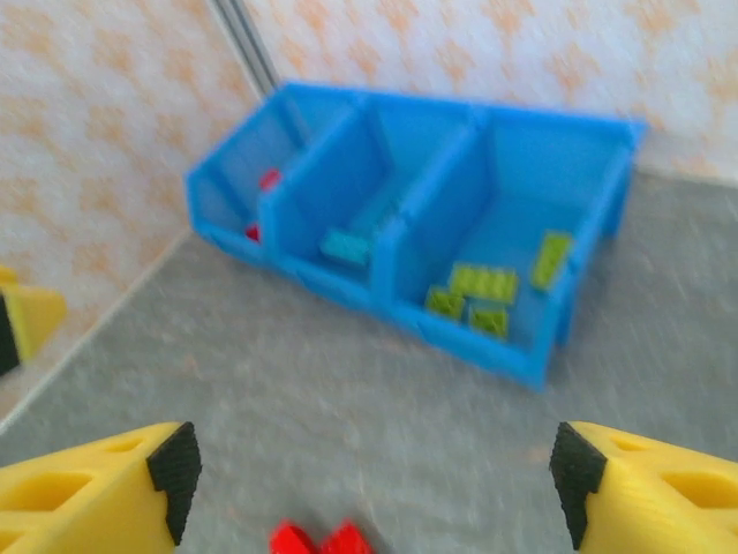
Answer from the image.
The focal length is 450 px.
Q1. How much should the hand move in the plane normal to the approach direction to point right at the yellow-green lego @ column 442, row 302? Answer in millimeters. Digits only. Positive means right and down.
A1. 66, 146

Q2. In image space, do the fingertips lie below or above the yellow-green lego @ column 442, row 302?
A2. below

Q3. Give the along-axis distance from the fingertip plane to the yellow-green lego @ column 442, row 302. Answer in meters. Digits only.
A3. 0.315

